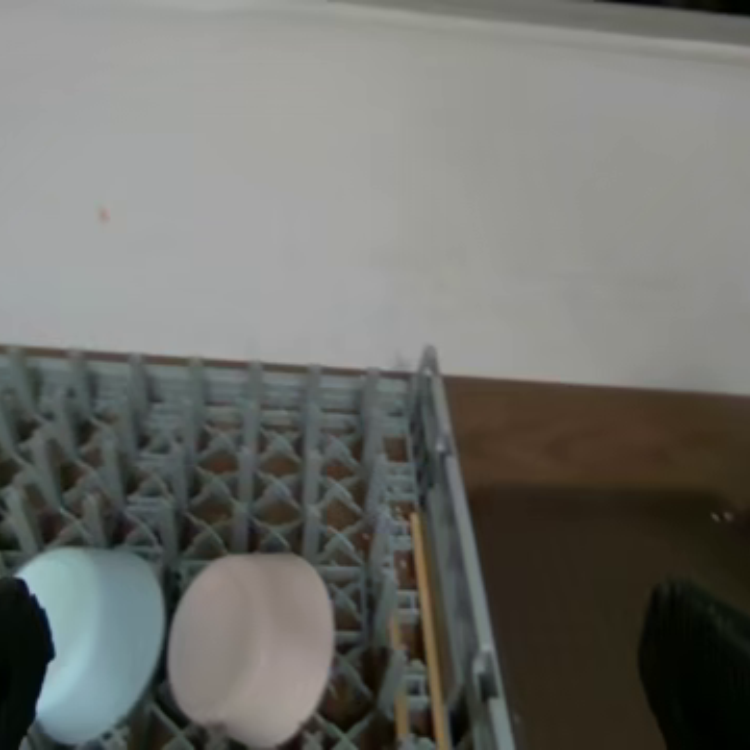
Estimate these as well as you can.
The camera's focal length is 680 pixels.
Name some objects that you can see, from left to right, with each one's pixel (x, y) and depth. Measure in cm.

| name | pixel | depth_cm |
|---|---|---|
| light blue cup | [105, 609] | 39.3 |
| pink cup | [251, 638] | 38.8 |

